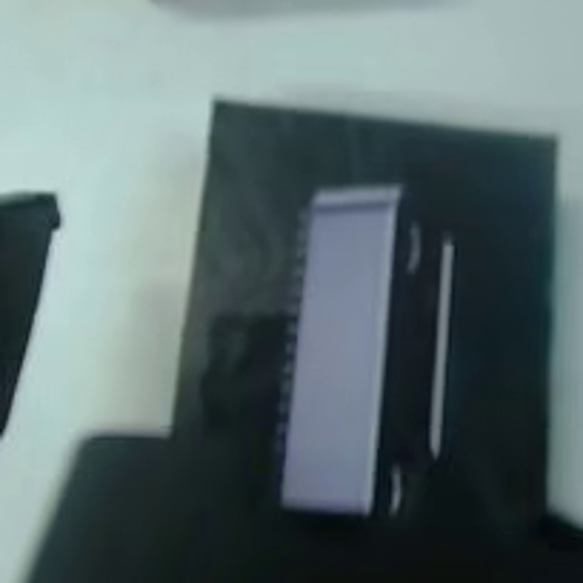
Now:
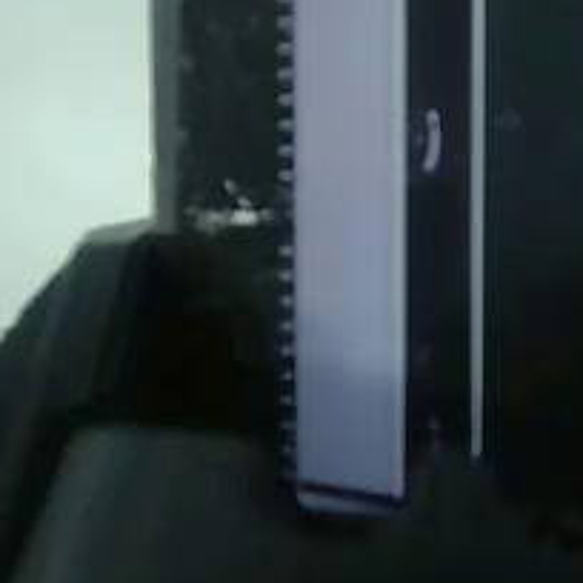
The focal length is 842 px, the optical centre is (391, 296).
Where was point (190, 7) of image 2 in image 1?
moved
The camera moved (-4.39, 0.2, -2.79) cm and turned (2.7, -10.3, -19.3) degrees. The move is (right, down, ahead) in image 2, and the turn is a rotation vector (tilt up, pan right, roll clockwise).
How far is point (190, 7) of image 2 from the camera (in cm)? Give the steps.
Match in image 1: it moved, so can't triangulate
Estimated depth ≈ 9.7 cm
